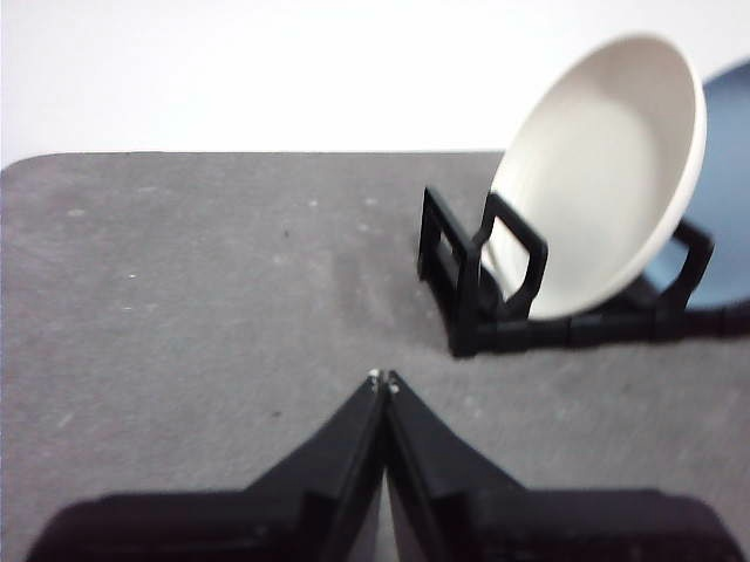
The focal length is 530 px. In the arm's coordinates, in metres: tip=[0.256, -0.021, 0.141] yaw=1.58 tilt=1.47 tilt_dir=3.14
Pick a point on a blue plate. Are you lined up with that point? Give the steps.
Blue plate: pixel (720, 204)
Where the gripper would land, going straight down: below the image
Offset right in the image ≈ 0.266 m
Offset up in the image ≈ 0.292 m
Image right, in the arm's axes = (cos(yaw), sin(yaw)) = (cos(1.58), sin(1.58)) = (-0.009, 1.000)
Image up, in the arm's axes = (-sin(yaw), cos(yaw)) = (-1.000, -0.009)
Move = offset right × image right + offset up × image up = 0.266 × (-0.009, 1.000) + 0.292 × (-1.000, -0.009) = (-0.294, 0.263) m
Goal = tip + move = (0.256, -0.021) + (-0.294, 0.263) = (-0.038, 0.242) m
Length of the move = √((-0.294)² + 0.263²) = 0.394 m
Lined up (within 0.02 m)? 0.394 ≥ 0.02, so no
